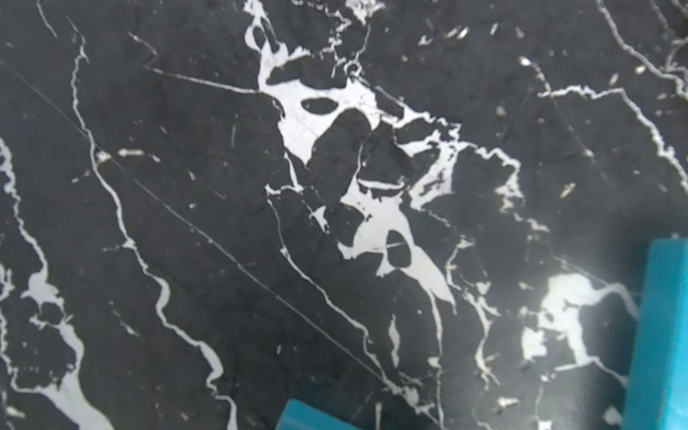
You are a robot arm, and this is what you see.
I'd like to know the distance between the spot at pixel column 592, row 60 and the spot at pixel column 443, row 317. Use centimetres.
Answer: 7.4
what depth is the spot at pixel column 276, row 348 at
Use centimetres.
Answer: 11.9
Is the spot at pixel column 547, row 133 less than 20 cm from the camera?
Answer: Yes.
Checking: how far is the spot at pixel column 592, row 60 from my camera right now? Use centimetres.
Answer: 12.2
